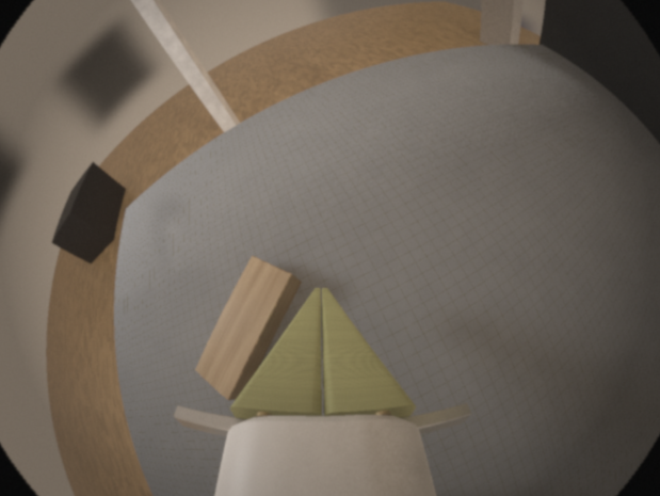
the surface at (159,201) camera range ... 31.8 centimeters
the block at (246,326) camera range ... 16.9 centimeters
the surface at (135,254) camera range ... 28.3 centimeters
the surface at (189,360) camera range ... 19.2 centimeters
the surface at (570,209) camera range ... 15.3 centimeters
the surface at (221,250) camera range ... 23.6 centimeters
